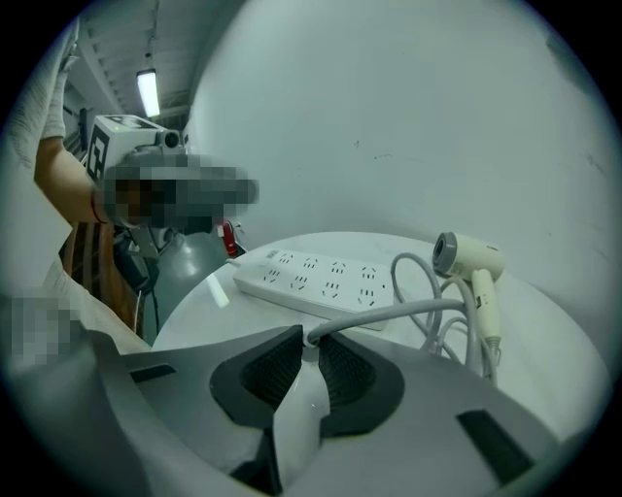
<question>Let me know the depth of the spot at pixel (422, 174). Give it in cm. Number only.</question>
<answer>26.1</answer>
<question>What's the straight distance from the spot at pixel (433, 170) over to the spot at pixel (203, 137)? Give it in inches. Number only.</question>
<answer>80.2</answer>
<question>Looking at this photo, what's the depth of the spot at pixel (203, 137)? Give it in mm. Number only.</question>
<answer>1170</answer>
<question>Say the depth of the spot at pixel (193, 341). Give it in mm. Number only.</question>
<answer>144</answer>
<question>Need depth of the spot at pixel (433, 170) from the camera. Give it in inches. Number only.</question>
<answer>9.4</answer>
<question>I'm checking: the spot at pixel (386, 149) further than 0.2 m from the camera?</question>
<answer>yes</answer>
